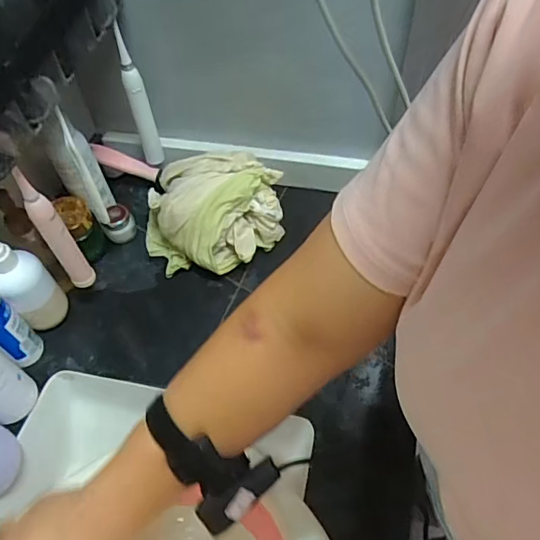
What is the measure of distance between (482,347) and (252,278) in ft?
1.353

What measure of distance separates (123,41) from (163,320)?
0.331 metres

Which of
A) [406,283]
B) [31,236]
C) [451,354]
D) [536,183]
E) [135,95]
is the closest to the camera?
[536,183]

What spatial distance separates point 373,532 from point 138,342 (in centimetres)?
37.2

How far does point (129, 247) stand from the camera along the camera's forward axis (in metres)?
0.678

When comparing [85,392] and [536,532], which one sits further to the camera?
[85,392]

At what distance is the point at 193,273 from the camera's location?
629 mm

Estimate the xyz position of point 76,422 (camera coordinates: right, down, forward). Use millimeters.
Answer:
(-232, 183, 587)

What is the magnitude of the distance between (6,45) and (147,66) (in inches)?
10.52

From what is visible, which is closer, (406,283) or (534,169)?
(534,169)

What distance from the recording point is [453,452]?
27.3cm

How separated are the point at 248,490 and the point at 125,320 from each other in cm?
33.8

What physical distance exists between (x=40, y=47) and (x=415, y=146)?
1.119 ft

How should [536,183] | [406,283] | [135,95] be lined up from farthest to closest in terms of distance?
[135,95], [406,283], [536,183]

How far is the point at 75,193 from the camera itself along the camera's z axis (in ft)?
2.052

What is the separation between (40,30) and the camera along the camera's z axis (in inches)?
17.29

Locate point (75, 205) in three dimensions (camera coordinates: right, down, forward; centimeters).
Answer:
(-24.0, -7.9, 62.1)

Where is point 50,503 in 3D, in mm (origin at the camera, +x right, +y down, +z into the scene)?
(-172, 182, 378)

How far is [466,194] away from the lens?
9.21 inches

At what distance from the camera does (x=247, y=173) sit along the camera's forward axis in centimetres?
59.3

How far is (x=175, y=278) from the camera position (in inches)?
24.86

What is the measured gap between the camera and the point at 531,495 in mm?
226

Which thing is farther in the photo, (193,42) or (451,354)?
(193,42)
